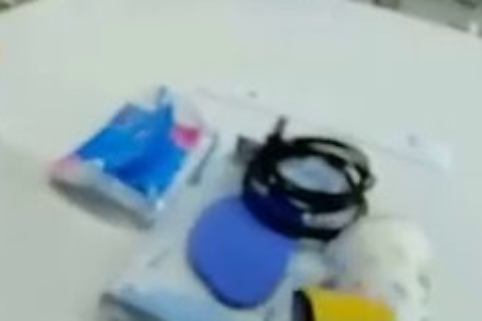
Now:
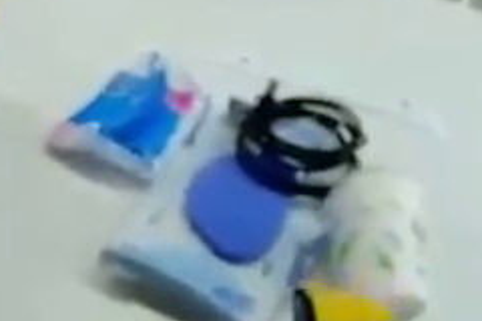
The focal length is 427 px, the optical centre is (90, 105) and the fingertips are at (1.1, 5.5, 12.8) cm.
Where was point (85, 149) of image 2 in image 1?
[88, 185]
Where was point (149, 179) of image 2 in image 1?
[152, 219]
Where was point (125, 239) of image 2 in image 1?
[126, 282]
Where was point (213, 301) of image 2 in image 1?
out of view
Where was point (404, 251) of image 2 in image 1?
[409, 303]
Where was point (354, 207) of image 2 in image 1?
[360, 257]
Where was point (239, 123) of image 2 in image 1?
[247, 162]
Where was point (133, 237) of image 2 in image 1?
[134, 280]
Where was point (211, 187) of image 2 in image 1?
[215, 229]
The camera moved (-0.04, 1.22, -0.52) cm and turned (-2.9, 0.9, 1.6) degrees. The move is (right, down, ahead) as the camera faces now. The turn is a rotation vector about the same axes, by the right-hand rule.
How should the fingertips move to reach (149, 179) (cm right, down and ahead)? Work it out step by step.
In image 1: (152, 219)
Lens distortion: too large to triangulate
Depth by eye: about 31.2 cm
Right of the camera = (x - centre x) * depth / focal length = (149 - 90) * 31.2 / 427 = 4.3 cm
Down from the camera = (y - centre y) * depth / focal length = (179 - 105) * 31.2 / 427 = 5.4 cm
Offset = (right, down, depth) - fingertips = (4.3, 5.4, 31.2) - (1.1, 5.5, 12.8) = (3.2, -0.1, 18.4) cm
Between the fingers? no
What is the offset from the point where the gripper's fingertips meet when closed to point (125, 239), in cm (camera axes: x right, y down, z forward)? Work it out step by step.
In image 1: (126, 282)
Lens distortion: too large to triangulate
Depth by eye: about 25.4 cm
Right of the camera: about 2.2 cm
Down from the camera: about 8.3 cm
Offset = (right, down, depth) - fingertips = (2.2, 8.3, 25.4) - (1.1, 5.5, 12.8) = (1.1, 2.8, 12.6) cm
Between the fingers? no
